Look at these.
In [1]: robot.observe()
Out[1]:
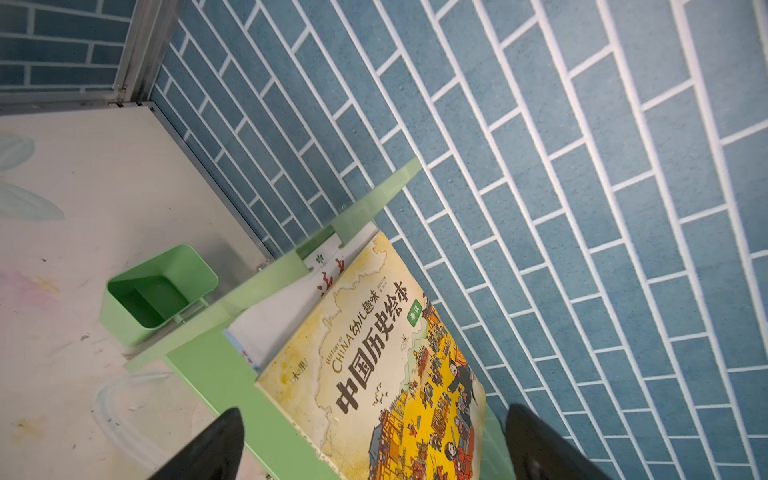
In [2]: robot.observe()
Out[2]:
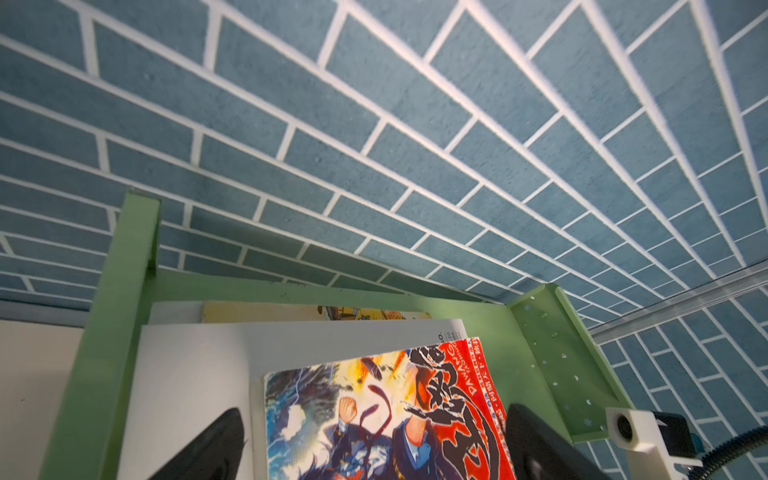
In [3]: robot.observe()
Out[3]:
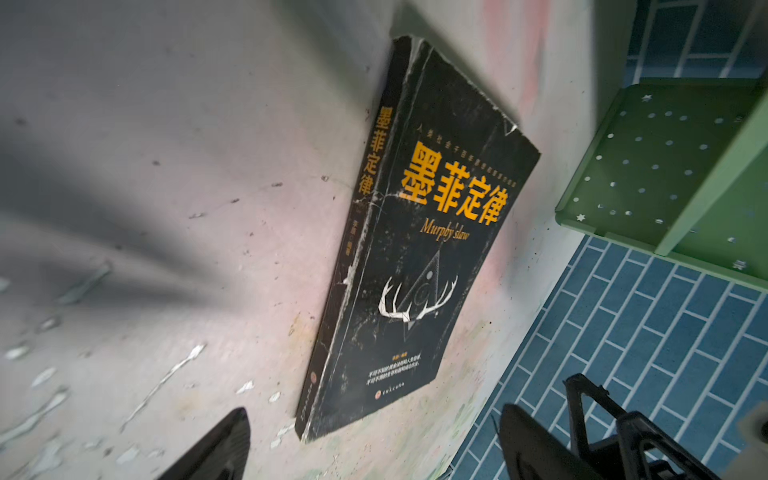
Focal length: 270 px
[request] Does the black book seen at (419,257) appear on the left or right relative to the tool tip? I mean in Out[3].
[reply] right
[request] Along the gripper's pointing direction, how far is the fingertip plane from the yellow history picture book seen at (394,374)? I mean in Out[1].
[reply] 11.2cm
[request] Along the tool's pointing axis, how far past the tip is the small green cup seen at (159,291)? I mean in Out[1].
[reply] 24.3cm
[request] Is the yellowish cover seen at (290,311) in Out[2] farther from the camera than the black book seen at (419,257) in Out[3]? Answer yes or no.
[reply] yes
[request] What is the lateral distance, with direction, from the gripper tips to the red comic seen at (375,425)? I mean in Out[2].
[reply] 0.2cm to the right
